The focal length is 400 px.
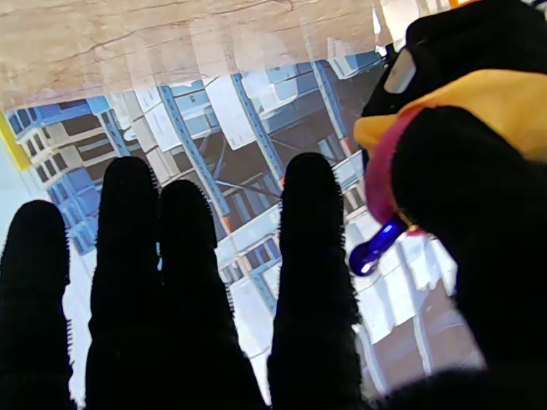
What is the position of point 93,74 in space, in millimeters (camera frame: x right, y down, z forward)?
(-171, -124, 346)

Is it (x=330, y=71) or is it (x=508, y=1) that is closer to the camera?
(x=508, y=1)

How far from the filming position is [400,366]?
0.790 meters

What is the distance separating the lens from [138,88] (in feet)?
1.551

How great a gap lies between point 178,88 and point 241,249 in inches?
9.76

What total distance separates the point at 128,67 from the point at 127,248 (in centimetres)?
31.4

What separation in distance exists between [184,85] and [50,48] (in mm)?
302

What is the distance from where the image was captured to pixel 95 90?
0.405m

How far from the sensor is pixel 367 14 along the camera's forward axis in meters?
0.540

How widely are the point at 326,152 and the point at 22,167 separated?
540mm

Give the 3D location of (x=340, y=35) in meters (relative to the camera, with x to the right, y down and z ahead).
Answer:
(0.097, -0.258, 0.614)

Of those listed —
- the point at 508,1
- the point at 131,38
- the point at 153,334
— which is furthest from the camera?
the point at 131,38

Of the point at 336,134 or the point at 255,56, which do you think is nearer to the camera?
the point at 255,56

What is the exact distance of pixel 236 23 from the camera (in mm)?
361

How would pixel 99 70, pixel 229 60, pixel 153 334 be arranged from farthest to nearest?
1. pixel 229 60
2. pixel 99 70
3. pixel 153 334

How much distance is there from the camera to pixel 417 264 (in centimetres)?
93.0

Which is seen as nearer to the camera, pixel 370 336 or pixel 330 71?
pixel 370 336

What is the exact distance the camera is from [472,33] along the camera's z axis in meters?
0.157

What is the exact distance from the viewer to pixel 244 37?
419mm

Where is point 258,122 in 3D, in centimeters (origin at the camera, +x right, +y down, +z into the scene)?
(-2.8, -13.6, 65.5)

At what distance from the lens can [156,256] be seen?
0.116m

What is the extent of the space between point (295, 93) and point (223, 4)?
457mm

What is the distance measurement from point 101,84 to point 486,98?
369 millimetres
